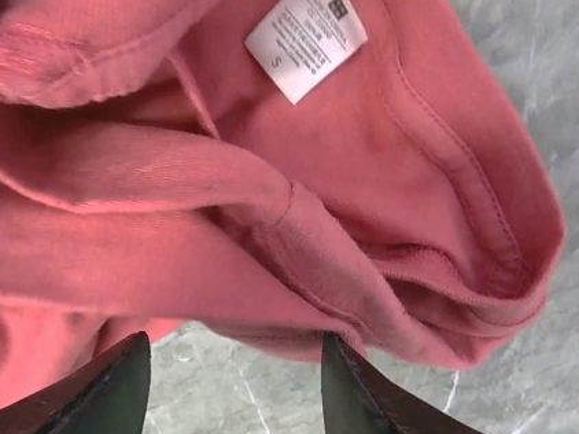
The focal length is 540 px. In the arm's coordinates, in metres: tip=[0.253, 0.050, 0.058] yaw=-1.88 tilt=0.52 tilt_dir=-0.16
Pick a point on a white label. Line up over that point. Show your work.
White label: at (306, 30)
Going straight down, the gripper lands at: (234, 344)
Error right in the image ≈ 0.017 m
Error up in the image ≈ 0.083 m
Image right, in the arm's axes = (cos(yaw), sin(yaw)) = (cos(-1.88), sin(-1.88)) = (-0.304, -0.953)
Image up, in the arm's axes = (-sin(yaw), cos(yaw)) = (0.953, -0.304)
Move = error right × image right + error up × image up = 0.017 × (-0.304, -0.953) + 0.083 × (0.953, -0.304) = (0.074, -0.041) m
Target = tip + move = (0.253, 0.050) + (0.074, -0.041) = (0.327, 0.009) m
Length of the move = √(0.074² + (-0.041)²) = 0.085 m
Lined up before the move (within 0.02 m)? 0.085 ≥ 0.02, so no
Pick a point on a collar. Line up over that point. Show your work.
Collar: at (475, 188)
Going straight down, the gripper lands at: (234, 344)
Error right in the image ≈ 0.072 m
Error up in the image ≈ 0.038 m
Image right, in the arm's axes = (cos(yaw), sin(yaw)) = (cos(-1.88), sin(-1.88)) = (-0.304, -0.953)
Image up, in the arm's axes = (-sin(yaw), cos(yaw)) = (0.953, -0.304)
Move = error right × image right + error up × image up = 0.072 × (-0.304, -0.953) + 0.038 × (0.953, -0.304) = (0.014, -0.080) m
Target = tip + move = (0.253, 0.050) + (0.014, -0.080) = (0.267, -0.030) m
Length of the move = √(0.014² + (-0.080)²) = 0.081 m
Lined up before the move (within 0.02 m)? 0.081 ≥ 0.02, so no
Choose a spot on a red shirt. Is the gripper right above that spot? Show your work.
Red shirt: at (77, 216)
Going straight down, the gripper lands at: (234, 344)
Error right in the image ≈ -0.036 m
Error up in the image ≈ 0.039 m
Image right, in the arm's axes = (cos(yaw), sin(yaw)) = (cos(-1.88), sin(-1.88)) = (-0.304, -0.953)
Image up, in the arm's axes = (-sin(yaw), cos(yaw)) = (0.953, -0.304)
Move = error right × image right + error up × image up = -0.036 × (-0.304, -0.953) + 0.039 × (0.953, -0.304) = (0.048, 0.022) m
Target = tip + move = (0.253, 0.050) + (0.048, 0.022) = (0.301, 0.072) m
Length of the move = √(0.048² + 0.022²) = 0.053 m
Lined up (within 0.02 m)? 0.053 ≥ 0.02, so no
